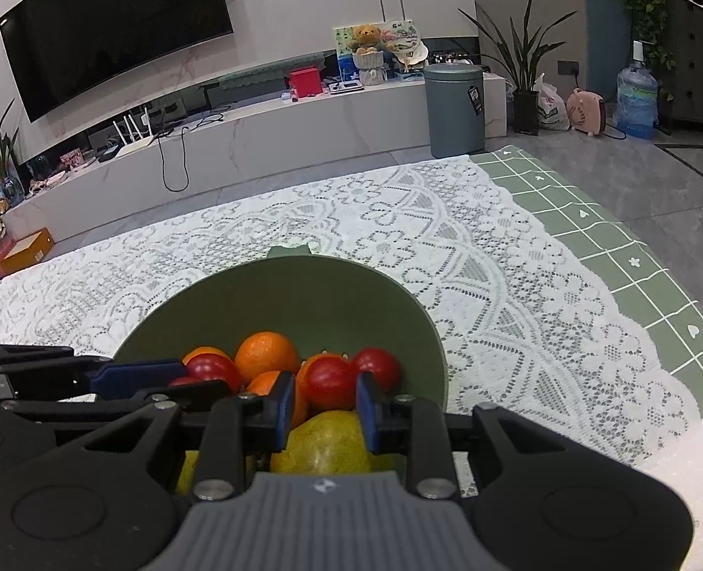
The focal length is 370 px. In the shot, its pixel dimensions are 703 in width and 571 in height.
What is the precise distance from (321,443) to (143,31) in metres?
1.896

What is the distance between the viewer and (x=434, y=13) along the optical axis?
149.5cm

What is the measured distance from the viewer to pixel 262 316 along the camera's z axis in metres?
0.264

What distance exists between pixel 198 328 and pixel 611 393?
0.299 meters

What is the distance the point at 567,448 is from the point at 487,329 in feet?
0.742

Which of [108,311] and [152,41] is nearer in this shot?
[108,311]

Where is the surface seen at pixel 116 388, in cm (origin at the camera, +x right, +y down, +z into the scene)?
(-11.4, 5.1, 15.5)

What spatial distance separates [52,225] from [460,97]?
211.2 cm

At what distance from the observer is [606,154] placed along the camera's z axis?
145.7 centimetres

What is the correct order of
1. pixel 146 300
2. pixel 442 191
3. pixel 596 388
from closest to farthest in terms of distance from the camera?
pixel 596 388 → pixel 146 300 → pixel 442 191

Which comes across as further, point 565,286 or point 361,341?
point 565,286

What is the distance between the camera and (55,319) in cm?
38.5

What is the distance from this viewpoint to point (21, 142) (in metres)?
1.458

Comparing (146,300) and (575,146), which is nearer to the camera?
(146,300)

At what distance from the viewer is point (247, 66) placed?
1.554 meters

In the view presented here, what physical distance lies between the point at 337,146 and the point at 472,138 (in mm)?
596

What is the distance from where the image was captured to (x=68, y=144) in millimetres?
1604

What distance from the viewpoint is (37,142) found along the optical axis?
1492mm

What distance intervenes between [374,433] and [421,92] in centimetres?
170.3

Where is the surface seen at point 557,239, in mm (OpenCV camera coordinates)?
(218, -48, 356)

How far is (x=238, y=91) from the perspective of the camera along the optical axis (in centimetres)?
165.9

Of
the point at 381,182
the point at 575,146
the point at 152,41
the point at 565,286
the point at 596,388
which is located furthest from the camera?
the point at 575,146

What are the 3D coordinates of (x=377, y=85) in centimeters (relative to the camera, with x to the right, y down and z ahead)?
(13.1, -89.8, 154.4)
